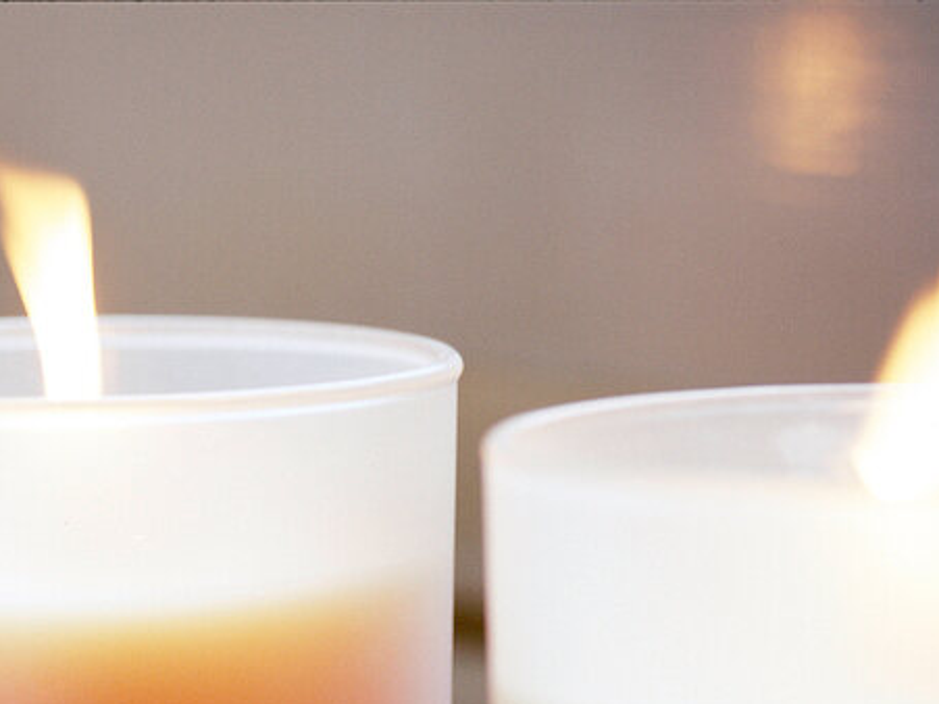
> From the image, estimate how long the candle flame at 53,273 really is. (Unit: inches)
0.9 inches
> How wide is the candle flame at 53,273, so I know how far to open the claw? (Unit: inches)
0.3 inches
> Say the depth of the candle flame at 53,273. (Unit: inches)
17.4 inches
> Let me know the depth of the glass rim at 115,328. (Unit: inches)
18.6 inches
